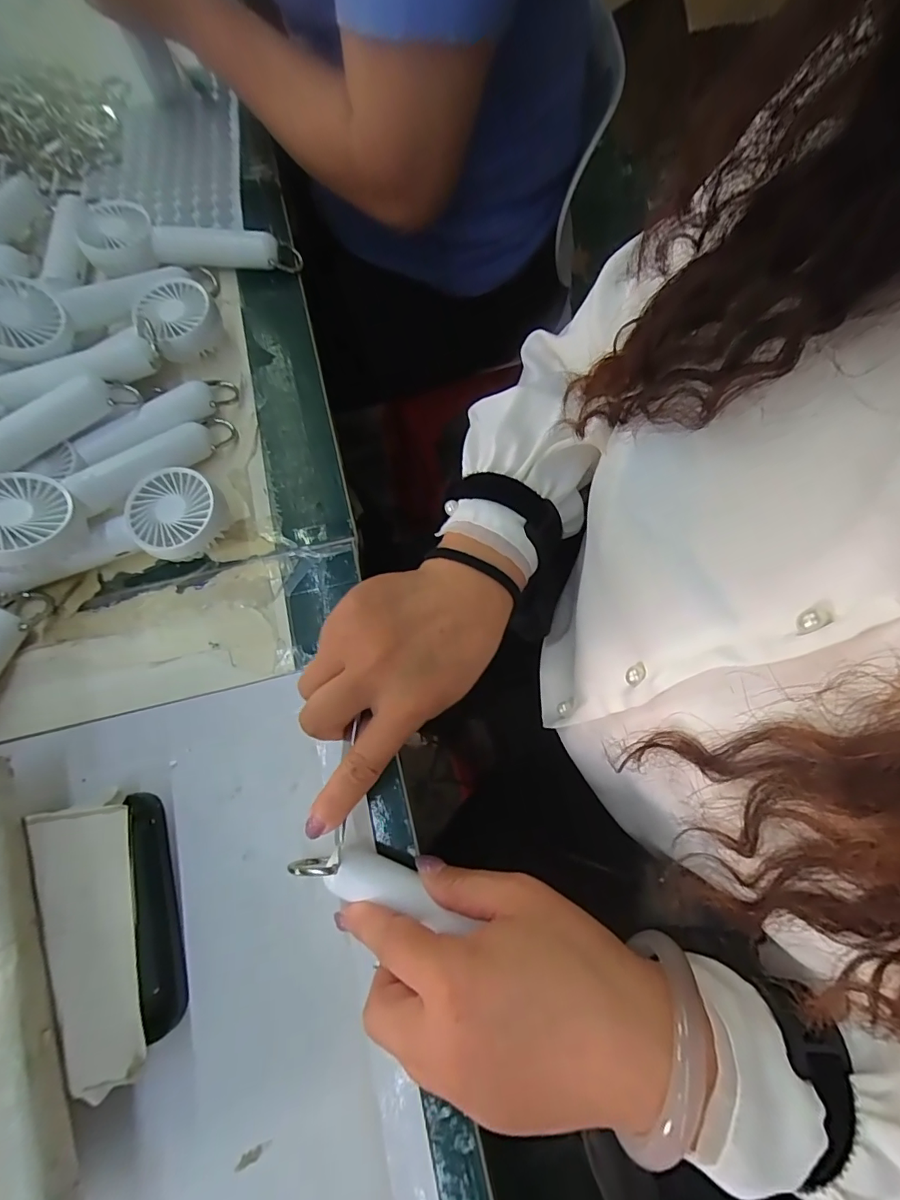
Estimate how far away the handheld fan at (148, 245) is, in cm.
38.4
